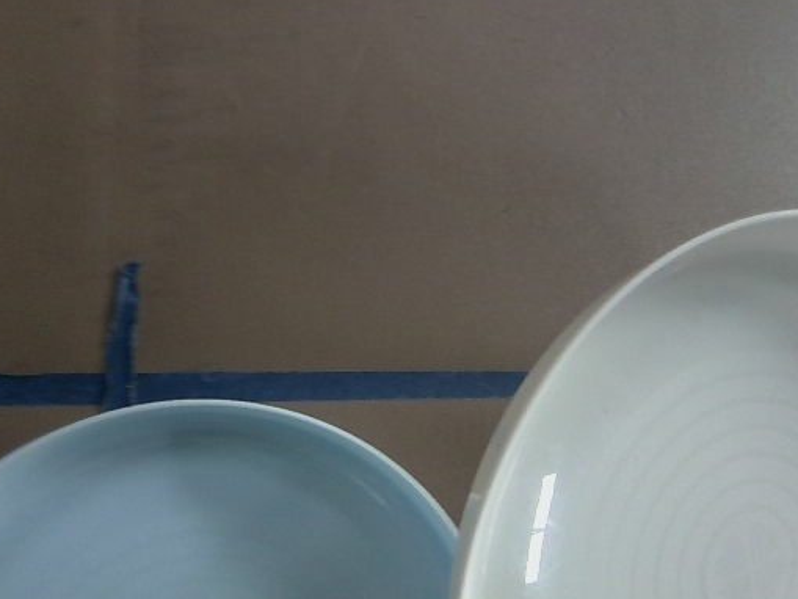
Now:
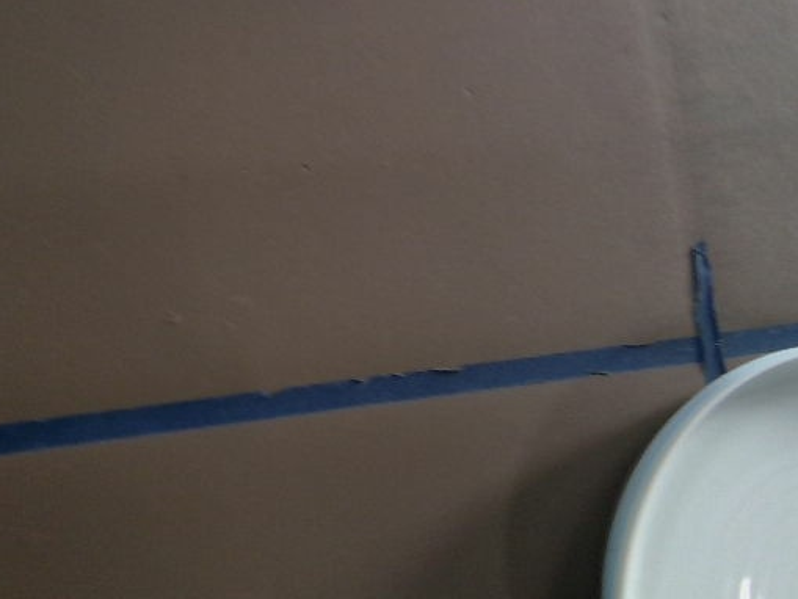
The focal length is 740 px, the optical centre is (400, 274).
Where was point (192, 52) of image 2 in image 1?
out of view
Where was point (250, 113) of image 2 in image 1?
out of view
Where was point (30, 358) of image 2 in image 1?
out of view
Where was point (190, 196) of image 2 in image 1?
out of view
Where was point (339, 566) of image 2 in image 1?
out of view
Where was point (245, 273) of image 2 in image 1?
out of view
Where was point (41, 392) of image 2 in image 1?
out of view
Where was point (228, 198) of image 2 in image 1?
out of view
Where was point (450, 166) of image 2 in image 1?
out of view
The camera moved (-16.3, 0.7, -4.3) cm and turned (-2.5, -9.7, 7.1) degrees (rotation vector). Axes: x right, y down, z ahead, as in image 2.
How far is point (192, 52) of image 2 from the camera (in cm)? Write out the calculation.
Same point in image 1: out of view, so can't triangulate
Estimated depth ≈ 28.1 cm
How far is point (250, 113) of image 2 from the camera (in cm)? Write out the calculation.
Same point in image 1: out of view, so can't triangulate
Estimated depth ≈ 28.0 cm
